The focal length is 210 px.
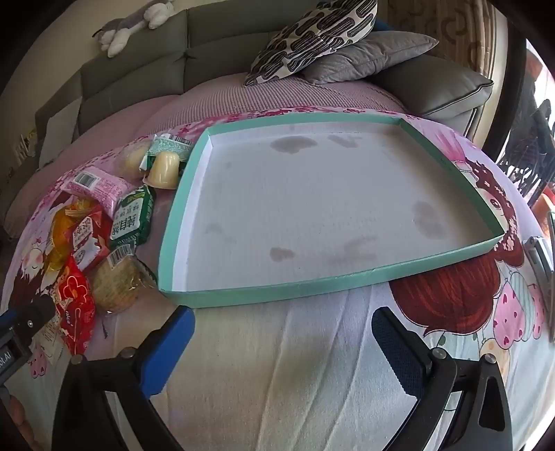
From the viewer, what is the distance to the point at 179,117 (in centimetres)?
38.4

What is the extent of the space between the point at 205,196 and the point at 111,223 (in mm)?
124

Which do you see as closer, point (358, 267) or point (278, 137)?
point (358, 267)

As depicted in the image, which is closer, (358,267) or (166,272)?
(166,272)

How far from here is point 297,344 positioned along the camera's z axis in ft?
0.39

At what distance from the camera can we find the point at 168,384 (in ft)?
0.34

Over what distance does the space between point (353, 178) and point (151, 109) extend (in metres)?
0.82

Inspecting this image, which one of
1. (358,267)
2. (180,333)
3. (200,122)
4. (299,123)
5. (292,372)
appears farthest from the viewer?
(200,122)

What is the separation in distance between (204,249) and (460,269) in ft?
0.72

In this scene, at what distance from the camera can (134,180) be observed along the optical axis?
21.4cm

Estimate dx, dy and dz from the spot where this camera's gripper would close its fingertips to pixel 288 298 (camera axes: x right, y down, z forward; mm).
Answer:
(3, -3, 3)

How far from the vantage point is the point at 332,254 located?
15.3 centimetres

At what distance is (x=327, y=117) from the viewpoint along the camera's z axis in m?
0.25

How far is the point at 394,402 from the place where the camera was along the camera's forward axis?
0.09m

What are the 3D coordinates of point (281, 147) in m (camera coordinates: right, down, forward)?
(0.001, -0.120, 0.243)

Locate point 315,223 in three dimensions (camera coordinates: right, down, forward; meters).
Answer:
(0.027, -0.018, 0.171)

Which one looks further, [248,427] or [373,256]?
[373,256]

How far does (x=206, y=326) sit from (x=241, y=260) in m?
0.06

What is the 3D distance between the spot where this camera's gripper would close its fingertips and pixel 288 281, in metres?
0.02

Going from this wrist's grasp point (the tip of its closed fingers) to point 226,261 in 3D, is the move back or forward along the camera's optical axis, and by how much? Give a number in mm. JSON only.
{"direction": "forward", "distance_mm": 27}

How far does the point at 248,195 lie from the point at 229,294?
0.11m

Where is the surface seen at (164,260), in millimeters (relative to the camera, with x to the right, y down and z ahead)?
(-78, 10, 127)

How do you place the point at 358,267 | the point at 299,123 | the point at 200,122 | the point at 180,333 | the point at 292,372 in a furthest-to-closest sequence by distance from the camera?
the point at 200,122, the point at 299,123, the point at 358,267, the point at 292,372, the point at 180,333

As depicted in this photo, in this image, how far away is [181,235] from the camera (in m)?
0.16

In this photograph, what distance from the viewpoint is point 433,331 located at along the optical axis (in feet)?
0.37

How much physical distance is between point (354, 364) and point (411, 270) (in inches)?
2.82

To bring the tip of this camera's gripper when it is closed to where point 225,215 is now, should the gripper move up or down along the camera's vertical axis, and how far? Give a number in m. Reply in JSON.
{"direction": "up", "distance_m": 0.062}
